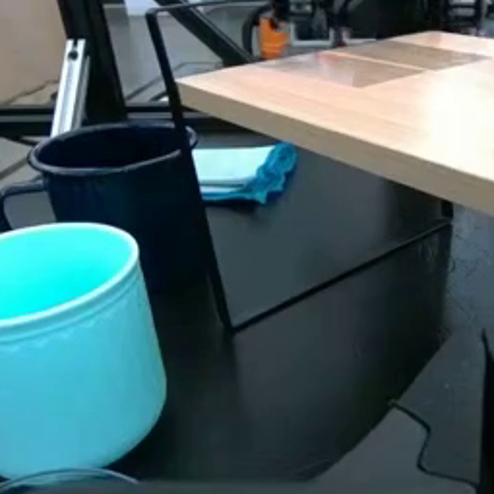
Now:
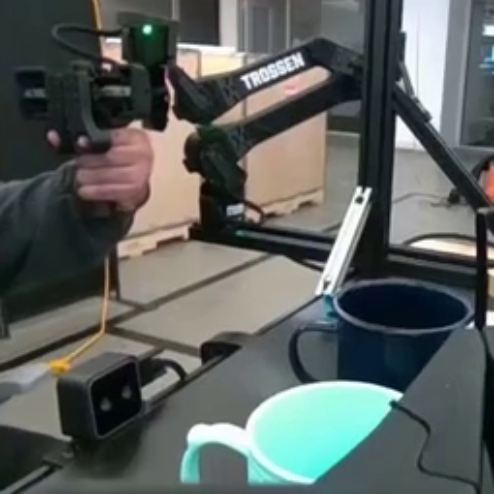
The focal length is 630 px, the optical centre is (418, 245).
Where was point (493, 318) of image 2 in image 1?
[246, 155]
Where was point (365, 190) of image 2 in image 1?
[77, 43]
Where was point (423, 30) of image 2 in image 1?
out of view
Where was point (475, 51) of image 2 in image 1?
out of view
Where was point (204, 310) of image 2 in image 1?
out of view
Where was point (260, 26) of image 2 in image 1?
out of view
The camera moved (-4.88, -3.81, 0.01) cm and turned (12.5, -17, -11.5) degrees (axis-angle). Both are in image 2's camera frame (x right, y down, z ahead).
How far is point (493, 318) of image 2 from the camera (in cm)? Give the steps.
In image 1: (246, 155)
Lens distortion: small
Without the rotation = (246, 155) rotated by (-12.5, 17, 11.5) degrees = (444, 281)
Parallax in x = 444 - 493 = -49 px
Pixels from centre = 444 - 418 = 26 px
Depth = (focal length × move right - pixels from centre × move ahead) / parallax = (630 × (-4.88) - 26 × 0.01) / (-49) = (-3074.4 - 0.26) / (-49) = -3074.66 / (-49) = 62.7 cm
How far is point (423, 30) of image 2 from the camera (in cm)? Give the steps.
In image 1: out of view, so can't triangulate
Estimated depth ≈ 467.8 cm
